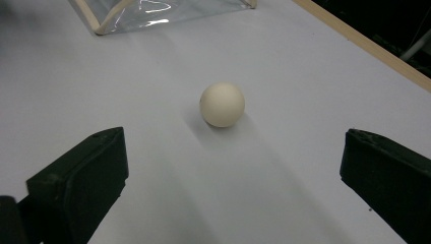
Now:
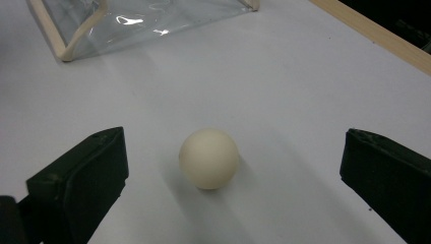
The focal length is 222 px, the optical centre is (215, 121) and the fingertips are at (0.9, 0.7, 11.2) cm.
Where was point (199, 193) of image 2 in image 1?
[211, 130]
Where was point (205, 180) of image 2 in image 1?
[218, 117]
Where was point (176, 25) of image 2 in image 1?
[188, 14]
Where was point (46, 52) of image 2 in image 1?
[82, 26]
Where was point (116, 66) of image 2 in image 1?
[140, 42]
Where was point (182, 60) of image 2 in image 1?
[195, 41]
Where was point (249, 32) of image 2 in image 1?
[248, 24]
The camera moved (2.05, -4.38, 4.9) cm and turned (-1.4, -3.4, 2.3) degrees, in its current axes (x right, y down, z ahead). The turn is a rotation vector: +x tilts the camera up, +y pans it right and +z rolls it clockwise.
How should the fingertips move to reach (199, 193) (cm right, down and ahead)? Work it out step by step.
In image 1: (211, 130)
Lens distortion: small
With the camera's turn undone = (211, 130) rotated by (1.4, 3.4, -2.3) degrees = (224, 124)
Shift in y = 124 - 193 = -69 px
Pixels from centre = 124 - 121 = 3 px
Depth = (focal length · move down - pixels from centre · move ahead) / shift = (222 · (-4.38) - 3 · 4.9) / (-69) = (-972.36 - 14.7) / (-69) = -987.06 / (-69) = 14.3 cm
Right of the camera = (x - centre x) · depth / focal length = (199 - 215) · 14.3 / 222 = -1.0 cm
Down from the camera = (y - centre y) · depth / focal length = (193 - 121) · 14.3 / 222 = 4.6 cm
Offset = (right, down, depth) - fingertips = (-1.0, 4.6, 14.3) - (0.9, 0.7, 11.2) = (-1.9, 3.9, 3.1) cm
Would closing now pinch that exact spot? no
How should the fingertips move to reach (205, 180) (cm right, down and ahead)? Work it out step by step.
In image 1: (218, 117)
Lens distortion: small
With the camera's turn undone = (218, 117) rotated by (1.4, 3.4, -2.3) degrees = (231, 111)
Shift in y = 111 - 180 = -69 px
Pixels from centre = 111 - 121 = -10 px
Depth = (focal length · move down - pixels from centre · move ahead) / shift = (222 · (-4.38) - (-10) · 4.9) / (-69) = (-972.36 - (-49)) / (-69) = -923.36 / (-69) = 13.4 cm
Right of the camera = (x - centre x) · depth / focal length = (205 - 215) · 13.4 / 222 = -0.6 cm
Down from the camera = (y - centre y) · depth / focal length = (180 - 121) · 13.4 / 222 = 3.6 cm
Offset = (right, down, depth) - fingertips = (-0.6, 3.6, 13.4) - (0.9, 0.7, 11.2) = (-1.5, 2.9, 2.2) cm
Would closing now pinch that exact spot? no
